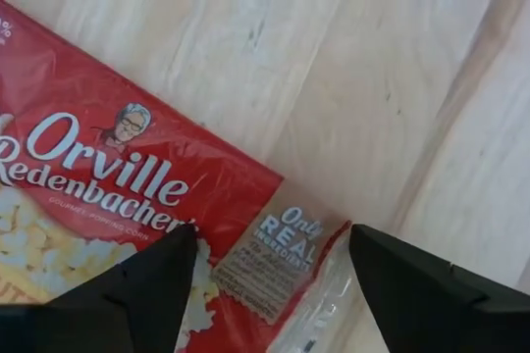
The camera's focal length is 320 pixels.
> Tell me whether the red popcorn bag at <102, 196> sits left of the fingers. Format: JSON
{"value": true}
